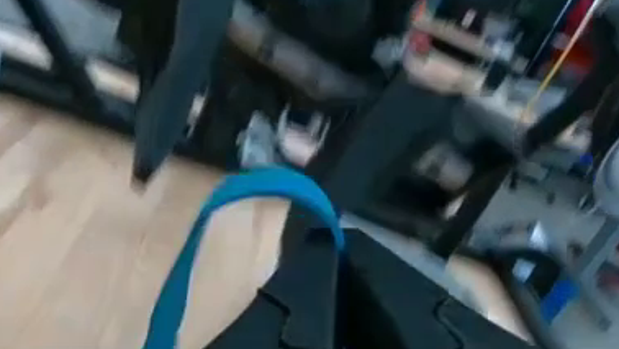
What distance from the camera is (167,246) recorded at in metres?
0.436

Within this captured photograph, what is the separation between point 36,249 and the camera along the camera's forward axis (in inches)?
14.56

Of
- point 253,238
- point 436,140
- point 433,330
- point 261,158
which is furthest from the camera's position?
point 261,158

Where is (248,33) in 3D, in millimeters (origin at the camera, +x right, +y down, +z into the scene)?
(-23, -52, 191)

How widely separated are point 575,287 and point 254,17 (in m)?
2.960

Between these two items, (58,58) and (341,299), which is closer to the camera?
(341,299)

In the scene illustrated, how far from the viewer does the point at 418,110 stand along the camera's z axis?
7.10 inches

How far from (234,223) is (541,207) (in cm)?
354.5

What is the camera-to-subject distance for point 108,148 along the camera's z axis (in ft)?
1.733

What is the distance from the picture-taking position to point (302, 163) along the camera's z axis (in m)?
0.647

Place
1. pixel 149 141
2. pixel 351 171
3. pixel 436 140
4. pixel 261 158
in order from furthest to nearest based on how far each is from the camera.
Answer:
pixel 261 158
pixel 436 140
pixel 351 171
pixel 149 141

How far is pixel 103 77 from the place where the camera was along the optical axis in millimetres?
657

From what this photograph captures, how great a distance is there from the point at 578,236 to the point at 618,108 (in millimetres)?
3499

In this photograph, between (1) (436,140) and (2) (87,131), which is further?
(2) (87,131)

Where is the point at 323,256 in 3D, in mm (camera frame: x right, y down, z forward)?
(2, 14, 90)

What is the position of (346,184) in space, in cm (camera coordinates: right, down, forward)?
(1.1, 0.3, 16.2)

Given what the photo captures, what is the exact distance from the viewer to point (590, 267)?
287.9 cm

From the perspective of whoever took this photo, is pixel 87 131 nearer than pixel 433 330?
No

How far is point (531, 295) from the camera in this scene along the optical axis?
1.980 ft

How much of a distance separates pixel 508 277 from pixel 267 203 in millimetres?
294

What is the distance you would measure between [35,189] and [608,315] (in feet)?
9.637

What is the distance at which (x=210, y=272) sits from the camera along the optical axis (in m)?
0.431
